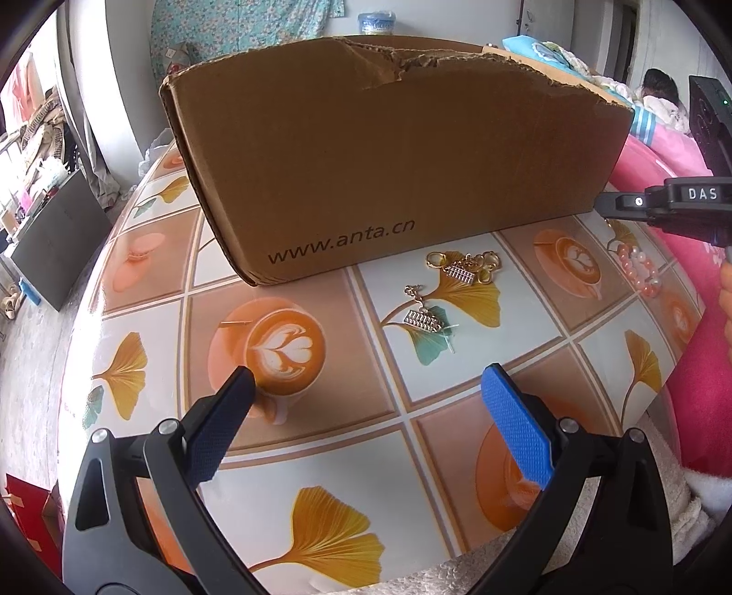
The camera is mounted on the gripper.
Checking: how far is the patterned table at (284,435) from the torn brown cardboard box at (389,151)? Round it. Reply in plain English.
Measured in 3D, the distance from the patterned table at (284,435) to the torn brown cardboard box at (389,151) is 12 cm.
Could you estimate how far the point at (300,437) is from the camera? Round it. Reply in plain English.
The point at (300,437) appears at a camera distance of 10 cm.
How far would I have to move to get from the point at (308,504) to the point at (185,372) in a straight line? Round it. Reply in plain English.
The estimated distance from the point at (185,372) to the point at (308,504) is 9 cm.
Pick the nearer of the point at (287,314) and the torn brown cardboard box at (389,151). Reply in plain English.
Of the torn brown cardboard box at (389,151) and the point at (287,314), the one nearer the lens is the torn brown cardboard box at (389,151).
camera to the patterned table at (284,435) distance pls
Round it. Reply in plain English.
From where the picture was taken, the patterned table at (284,435) is about 10 cm away.
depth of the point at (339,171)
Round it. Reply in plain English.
The point at (339,171) sits 11 cm from the camera.
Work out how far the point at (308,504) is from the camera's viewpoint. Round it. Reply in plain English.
The estimated depth of the point at (308,504) from the camera is 9 cm.
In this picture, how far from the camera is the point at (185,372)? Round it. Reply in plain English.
The image puts the point at (185,372) at a depth of 12 cm.
